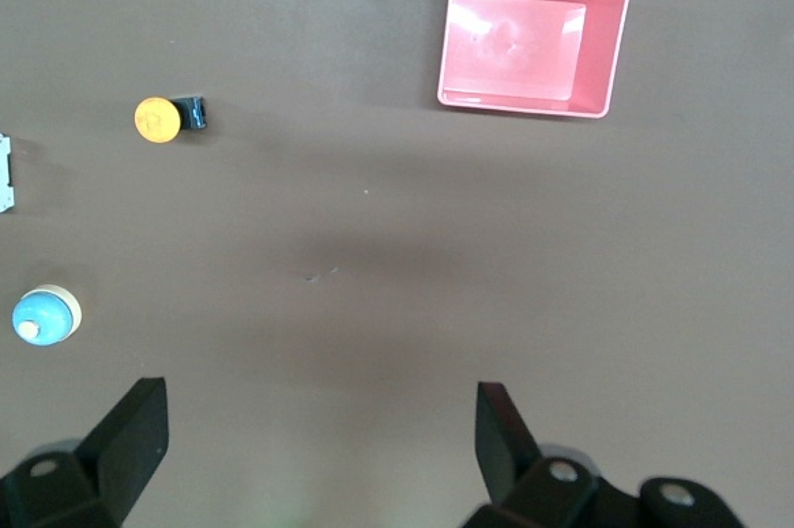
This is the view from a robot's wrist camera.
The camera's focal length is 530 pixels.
The yellow button lies, in relation to the pink box near [531, 41], on the left side of it in the image.
The vertical direction in the image that takes the gripper toward the yellow button is up.
